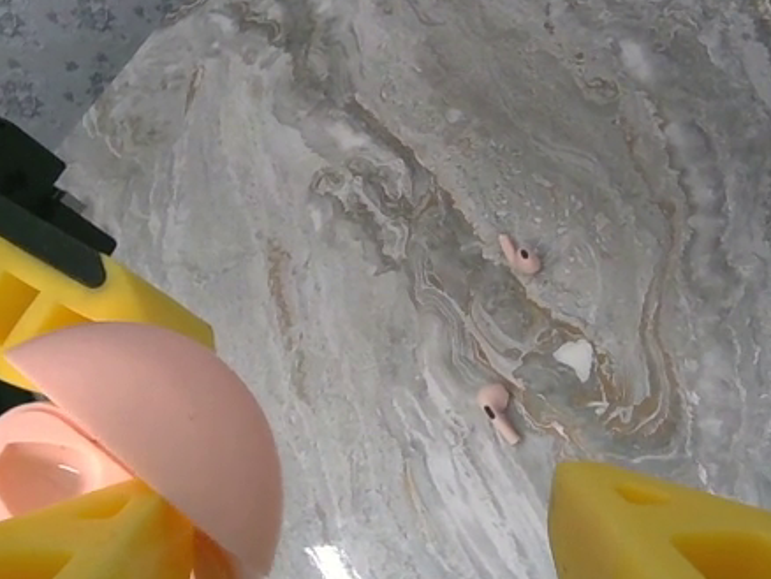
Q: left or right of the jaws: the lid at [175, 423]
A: Left for the lid at [175, 423].
